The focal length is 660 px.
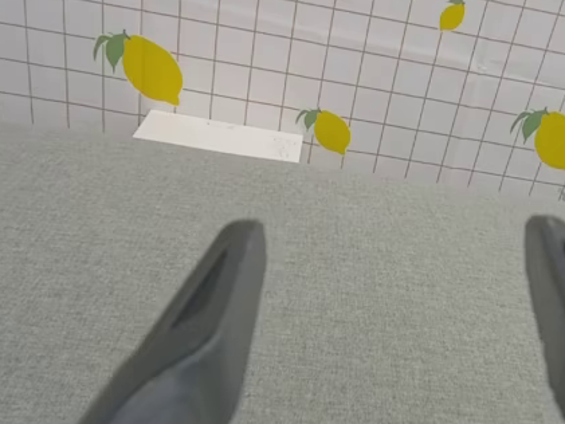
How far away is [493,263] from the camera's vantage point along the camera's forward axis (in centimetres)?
36.2

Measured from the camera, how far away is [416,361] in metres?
0.288

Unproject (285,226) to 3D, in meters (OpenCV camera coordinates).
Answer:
(0.002, 0.008, 0.377)

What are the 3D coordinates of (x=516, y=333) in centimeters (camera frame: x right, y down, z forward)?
(11.3, 5.9, 31.0)

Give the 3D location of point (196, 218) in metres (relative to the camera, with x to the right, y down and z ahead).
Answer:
(-0.047, 0.003, 0.376)

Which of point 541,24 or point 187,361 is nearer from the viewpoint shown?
point 187,361

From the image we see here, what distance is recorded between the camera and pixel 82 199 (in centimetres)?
38.4

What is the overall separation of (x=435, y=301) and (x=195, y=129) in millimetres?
663

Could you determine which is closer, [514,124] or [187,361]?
[187,361]

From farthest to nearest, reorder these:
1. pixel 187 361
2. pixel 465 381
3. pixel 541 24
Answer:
1. pixel 541 24
2. pixel 465 381
3. pixel 187 361

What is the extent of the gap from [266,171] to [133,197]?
0.091m

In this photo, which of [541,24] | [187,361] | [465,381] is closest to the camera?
[187,361]

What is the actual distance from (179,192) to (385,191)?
5.17 inches

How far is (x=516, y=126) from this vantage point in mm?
933

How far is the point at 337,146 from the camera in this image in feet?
3.196

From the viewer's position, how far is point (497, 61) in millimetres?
883

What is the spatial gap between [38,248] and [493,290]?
22.9 cm

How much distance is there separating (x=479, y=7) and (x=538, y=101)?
0.547ft

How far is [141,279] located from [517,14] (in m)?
0.711

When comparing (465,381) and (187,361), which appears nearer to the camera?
(187,361)

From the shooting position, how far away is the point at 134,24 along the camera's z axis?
907 millimetres

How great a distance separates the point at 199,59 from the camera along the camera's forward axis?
3.039 ft

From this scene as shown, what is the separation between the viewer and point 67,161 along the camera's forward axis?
421 millimetres
